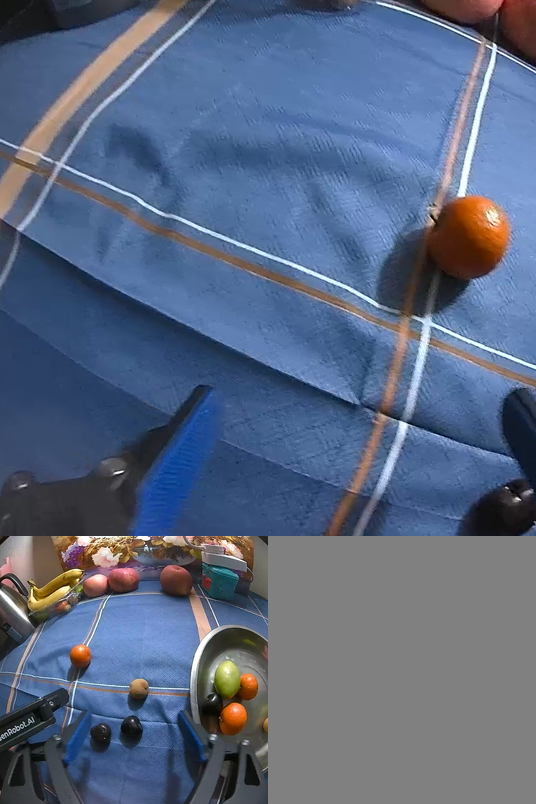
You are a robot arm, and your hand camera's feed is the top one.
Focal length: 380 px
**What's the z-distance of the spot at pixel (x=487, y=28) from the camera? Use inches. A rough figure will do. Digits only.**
9

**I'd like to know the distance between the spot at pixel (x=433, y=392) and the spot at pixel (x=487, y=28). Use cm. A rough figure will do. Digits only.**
29

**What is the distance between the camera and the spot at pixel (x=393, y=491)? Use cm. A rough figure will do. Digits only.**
12

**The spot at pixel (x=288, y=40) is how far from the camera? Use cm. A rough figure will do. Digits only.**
21

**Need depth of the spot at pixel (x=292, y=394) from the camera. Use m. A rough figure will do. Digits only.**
0.14

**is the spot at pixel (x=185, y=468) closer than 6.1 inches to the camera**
Yes

